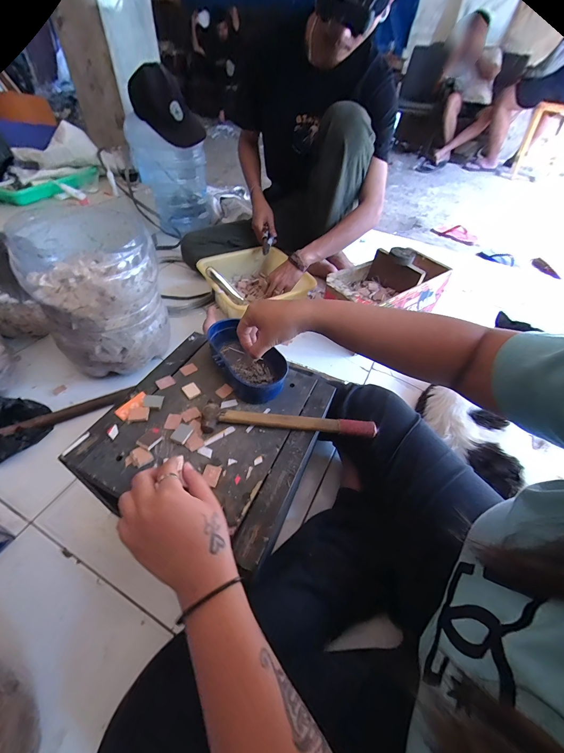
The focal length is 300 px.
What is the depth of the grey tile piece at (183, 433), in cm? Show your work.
Edge pixels: (188, 424), (175, 442)
True span ≈ 2.9 cm
Span in pixels = √((188 - 175)² + (442 - 424)²) = 22 px
Distance = focal length · true span / span in pixels = 300 · 2.9 / 22 = 39.5 cm
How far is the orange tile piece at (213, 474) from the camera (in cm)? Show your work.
Edge pixels: (219, 466), (210, 488)
True span ≈ 2.8 cm
Span in pixels = √((219 - 210)² + (488 - 466)²) = 24 px
Distance = focal length · true span / span in pixels = 300 · 2.8 / 24 = 35.0 cm
